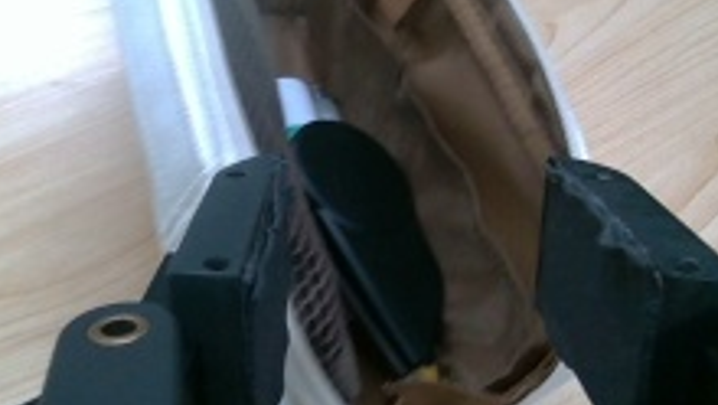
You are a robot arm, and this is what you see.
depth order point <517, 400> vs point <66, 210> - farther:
Point <66, 210>
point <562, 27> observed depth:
14.3 inches
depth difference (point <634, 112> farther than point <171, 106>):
6.1 inches
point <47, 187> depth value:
10.3 inches
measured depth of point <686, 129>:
13.1 inches
